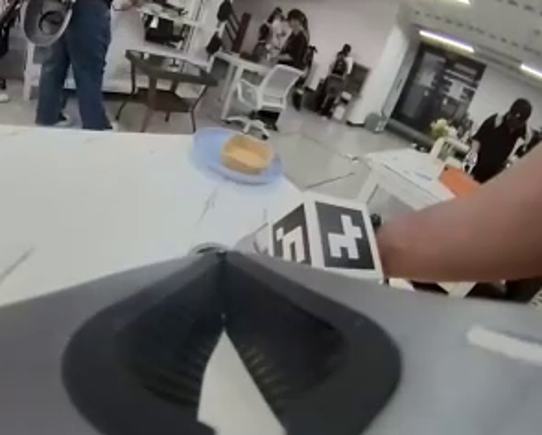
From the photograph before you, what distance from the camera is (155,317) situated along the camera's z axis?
0.078 m

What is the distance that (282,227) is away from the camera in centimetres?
23.7

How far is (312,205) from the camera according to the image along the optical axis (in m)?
0.216

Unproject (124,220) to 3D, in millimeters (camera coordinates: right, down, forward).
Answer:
(-222, 15, 401)

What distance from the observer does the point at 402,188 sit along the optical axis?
106.6cm

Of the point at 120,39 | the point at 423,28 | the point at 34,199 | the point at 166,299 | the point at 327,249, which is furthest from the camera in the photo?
the point at 423,28

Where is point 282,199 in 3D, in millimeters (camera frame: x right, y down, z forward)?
(28, -39, 652)

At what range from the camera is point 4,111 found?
1384 millimetres

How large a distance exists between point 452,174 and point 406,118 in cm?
556.2

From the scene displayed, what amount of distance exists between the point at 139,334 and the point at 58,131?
603mm

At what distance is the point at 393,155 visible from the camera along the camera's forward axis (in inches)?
51.54

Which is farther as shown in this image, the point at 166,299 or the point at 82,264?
the point at 82,264

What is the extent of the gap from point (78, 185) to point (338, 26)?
595.7 centimetres

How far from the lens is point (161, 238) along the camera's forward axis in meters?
0.413

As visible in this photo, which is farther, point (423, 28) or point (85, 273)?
point (423, 28)

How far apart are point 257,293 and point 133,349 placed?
4.5cm

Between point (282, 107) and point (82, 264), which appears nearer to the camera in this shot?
point (82, 264)

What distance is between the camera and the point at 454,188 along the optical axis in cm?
111.1

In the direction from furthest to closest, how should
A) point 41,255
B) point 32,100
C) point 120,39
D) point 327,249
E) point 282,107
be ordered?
point 282,107 → point 120,39 → point 32,100 → point 41,255 → point 327,249

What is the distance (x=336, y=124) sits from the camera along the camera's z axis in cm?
517.8

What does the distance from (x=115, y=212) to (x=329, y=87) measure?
529.5cm

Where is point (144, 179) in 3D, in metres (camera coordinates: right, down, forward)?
(-0.239, -0.063, 0.497)

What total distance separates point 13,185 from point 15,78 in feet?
9.099
